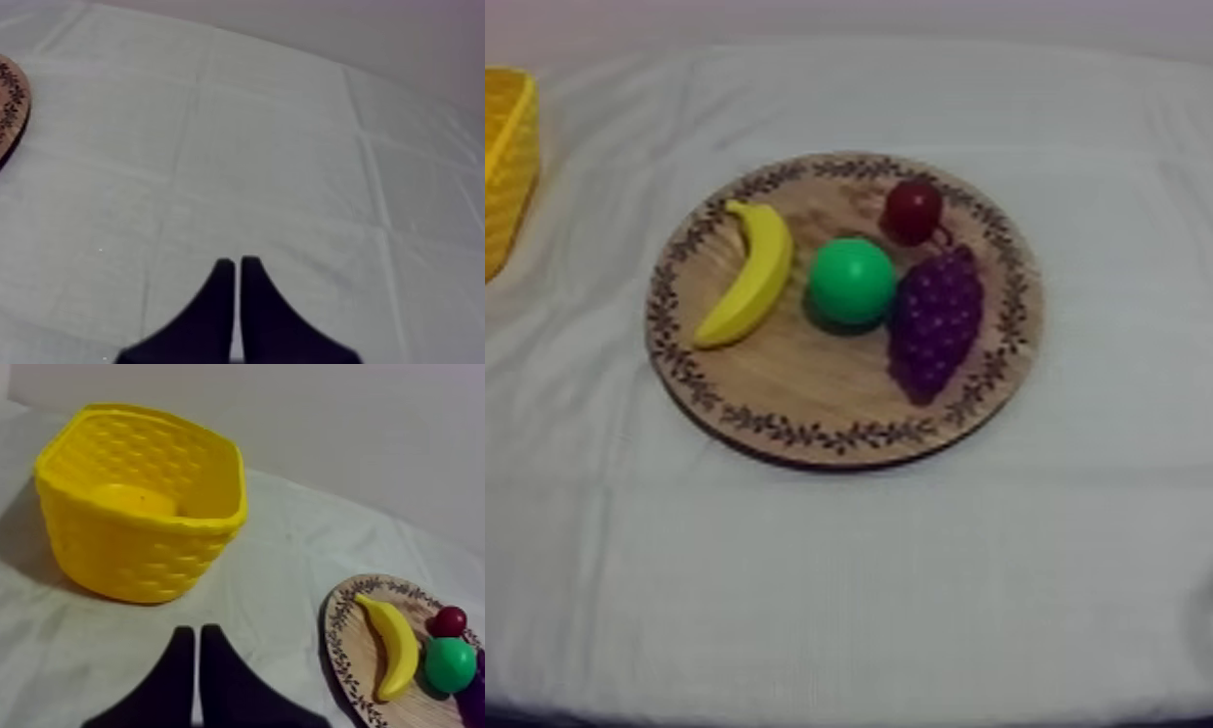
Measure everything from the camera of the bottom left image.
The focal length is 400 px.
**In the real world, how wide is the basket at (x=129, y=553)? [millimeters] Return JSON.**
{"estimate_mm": 177}

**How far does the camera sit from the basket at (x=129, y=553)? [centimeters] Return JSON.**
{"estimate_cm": 32.1}

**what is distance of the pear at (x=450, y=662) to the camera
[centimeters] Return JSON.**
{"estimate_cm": 36.9}

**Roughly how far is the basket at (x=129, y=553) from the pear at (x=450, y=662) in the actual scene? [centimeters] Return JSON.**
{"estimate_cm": 37.4}

